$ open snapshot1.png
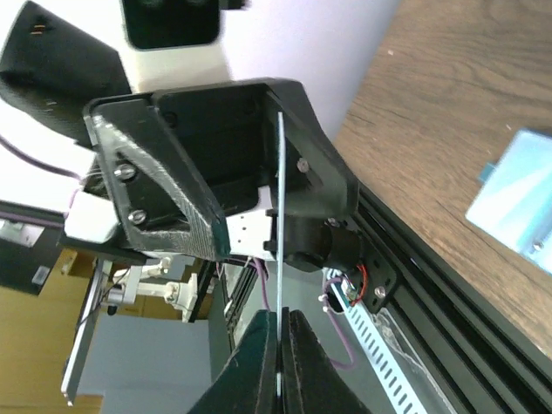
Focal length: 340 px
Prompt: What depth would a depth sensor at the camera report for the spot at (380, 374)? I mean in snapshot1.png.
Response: 0.423 meters

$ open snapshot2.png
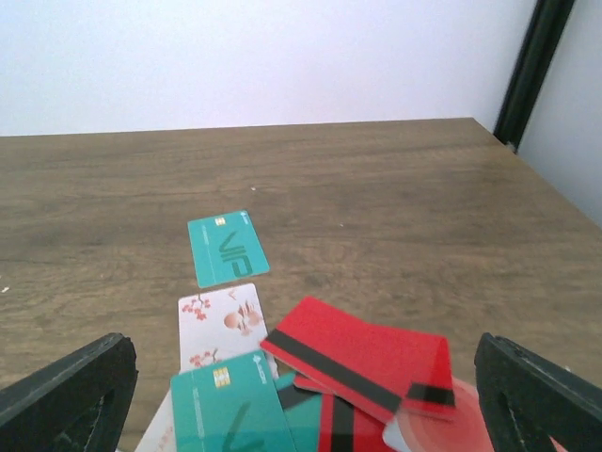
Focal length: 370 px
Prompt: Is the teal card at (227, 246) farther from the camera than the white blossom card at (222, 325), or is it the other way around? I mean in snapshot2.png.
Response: the teal card

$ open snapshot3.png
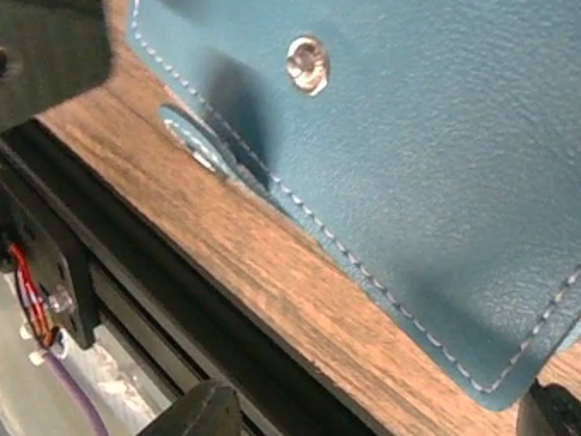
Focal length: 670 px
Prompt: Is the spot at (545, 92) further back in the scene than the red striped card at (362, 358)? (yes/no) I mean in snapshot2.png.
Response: yes

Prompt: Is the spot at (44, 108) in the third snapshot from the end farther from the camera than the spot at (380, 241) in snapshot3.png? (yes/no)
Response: yes

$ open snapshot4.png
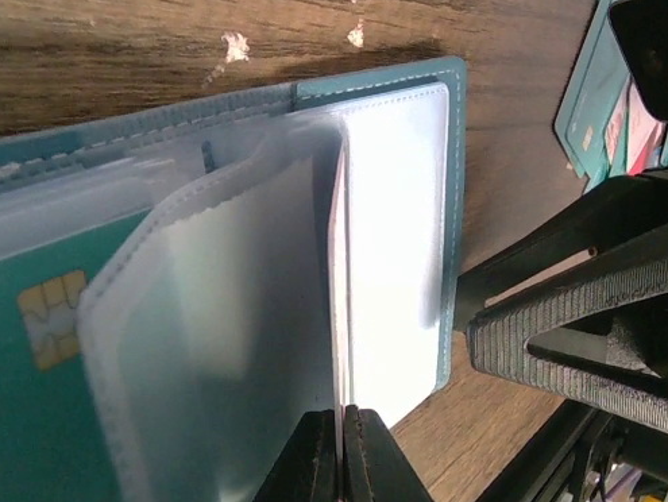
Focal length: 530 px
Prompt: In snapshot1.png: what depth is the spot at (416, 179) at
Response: 0.453 meters

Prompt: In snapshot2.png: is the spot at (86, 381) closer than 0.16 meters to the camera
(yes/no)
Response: yes

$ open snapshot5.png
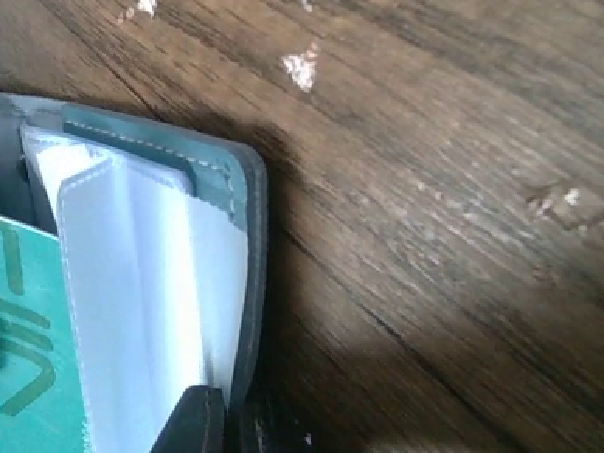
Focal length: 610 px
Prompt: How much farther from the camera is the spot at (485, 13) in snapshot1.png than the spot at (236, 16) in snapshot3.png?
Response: 0.305 meters

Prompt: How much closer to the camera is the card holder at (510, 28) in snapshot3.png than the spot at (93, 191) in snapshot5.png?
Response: 0.024 meters

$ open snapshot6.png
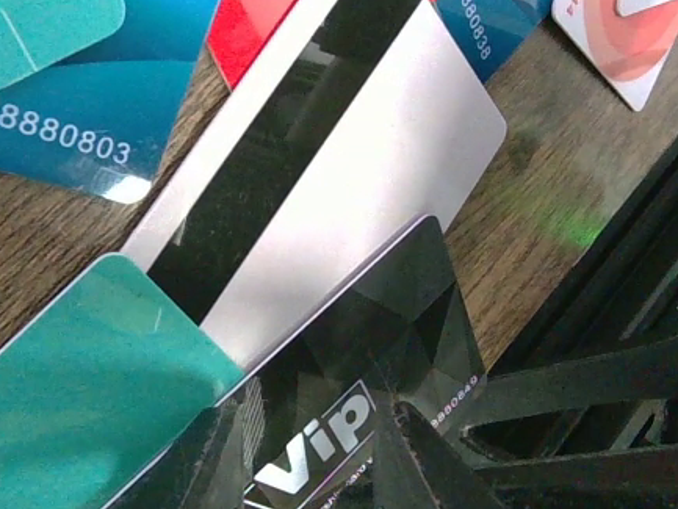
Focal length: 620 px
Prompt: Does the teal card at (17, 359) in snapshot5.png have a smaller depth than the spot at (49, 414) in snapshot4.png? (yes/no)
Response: no

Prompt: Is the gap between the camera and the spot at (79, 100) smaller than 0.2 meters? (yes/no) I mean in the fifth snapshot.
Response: yes

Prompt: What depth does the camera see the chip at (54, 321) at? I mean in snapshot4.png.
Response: 0.075 meters

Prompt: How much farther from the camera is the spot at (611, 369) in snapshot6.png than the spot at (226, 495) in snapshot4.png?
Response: 0.035 meters

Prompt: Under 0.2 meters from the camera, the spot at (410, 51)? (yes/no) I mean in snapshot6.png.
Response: yes

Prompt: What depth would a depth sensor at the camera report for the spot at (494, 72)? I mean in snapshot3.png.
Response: 0.073 meters

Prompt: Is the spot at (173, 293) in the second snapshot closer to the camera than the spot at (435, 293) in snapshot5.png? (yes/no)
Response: no

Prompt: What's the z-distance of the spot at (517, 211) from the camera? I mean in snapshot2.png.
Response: 0.335 meters

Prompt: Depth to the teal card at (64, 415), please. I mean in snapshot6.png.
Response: 0.080 meters

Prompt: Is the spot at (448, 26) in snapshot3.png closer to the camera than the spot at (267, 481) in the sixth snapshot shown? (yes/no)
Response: yes

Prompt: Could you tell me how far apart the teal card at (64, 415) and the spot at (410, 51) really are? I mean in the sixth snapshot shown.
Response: 0.075 meters

